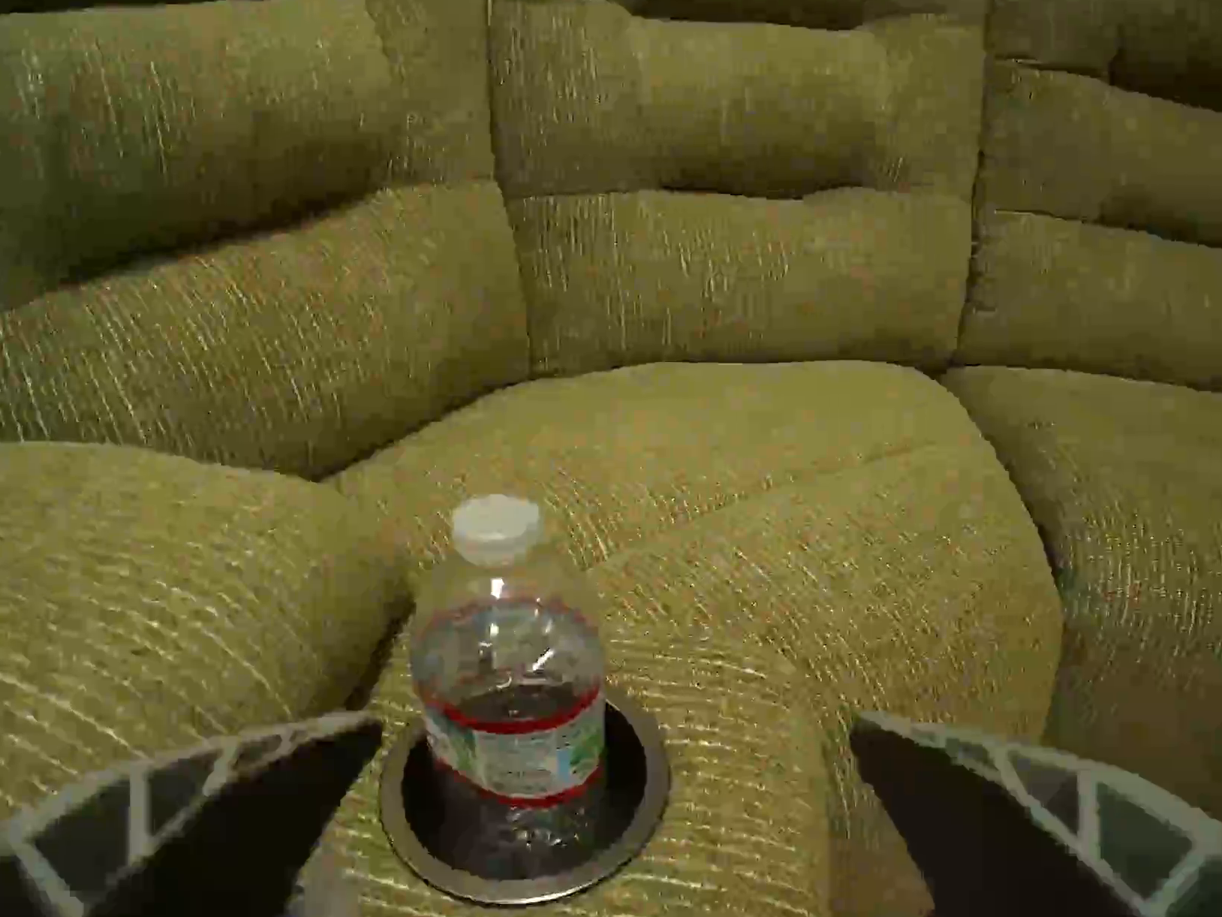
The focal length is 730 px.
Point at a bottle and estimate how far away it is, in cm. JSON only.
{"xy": [505, 647], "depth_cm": 21.9}
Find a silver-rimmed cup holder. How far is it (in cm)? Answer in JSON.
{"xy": [425, 801], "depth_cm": 26.6}
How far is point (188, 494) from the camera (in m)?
0.279
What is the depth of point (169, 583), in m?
0.235
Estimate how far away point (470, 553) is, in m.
0.209
